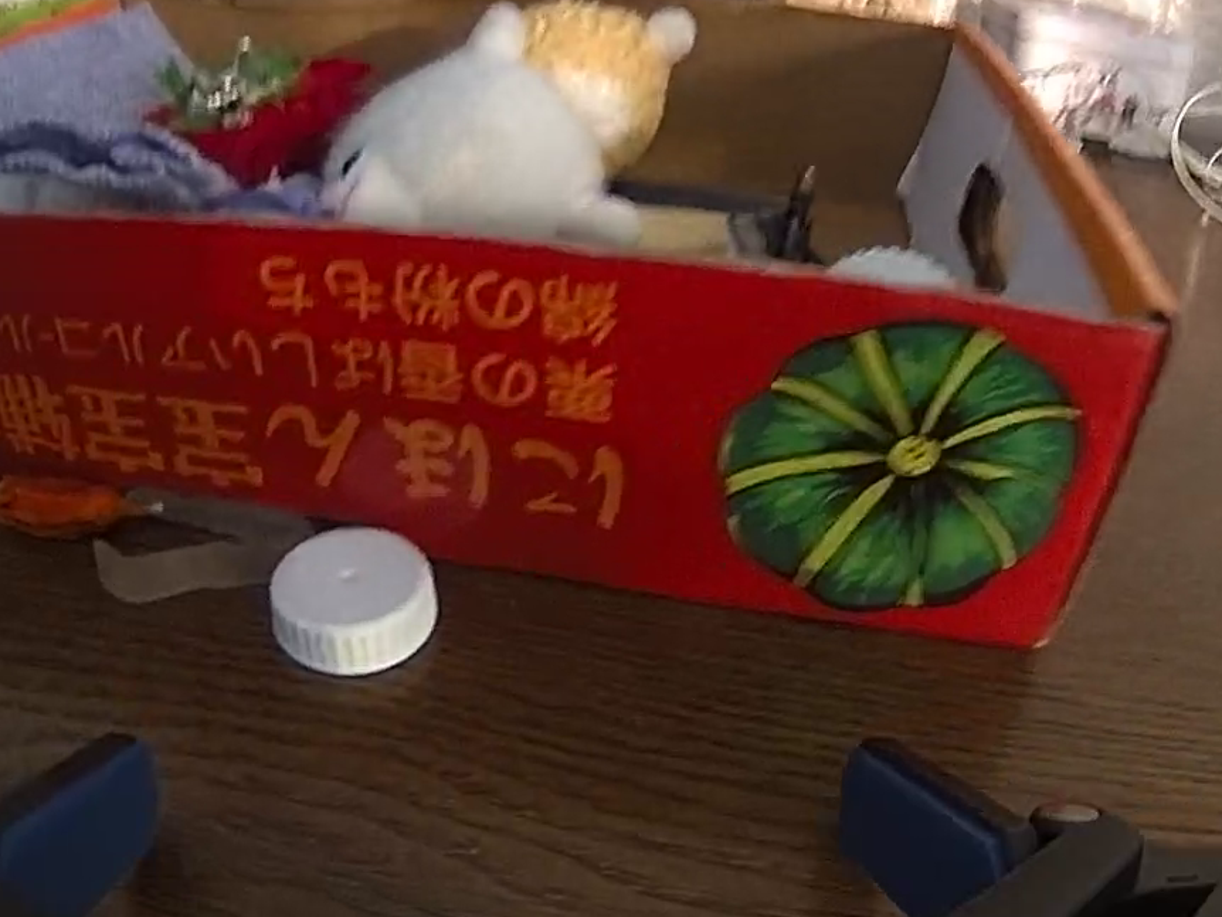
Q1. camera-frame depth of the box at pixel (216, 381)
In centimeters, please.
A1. 18.7 cm

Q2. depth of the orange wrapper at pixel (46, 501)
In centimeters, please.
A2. 20.6 cm

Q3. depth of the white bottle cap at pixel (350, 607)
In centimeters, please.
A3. 18.1 cm

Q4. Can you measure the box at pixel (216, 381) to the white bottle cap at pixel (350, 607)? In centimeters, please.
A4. 4.8 cm

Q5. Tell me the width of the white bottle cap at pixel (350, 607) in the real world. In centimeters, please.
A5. 3.0 cm

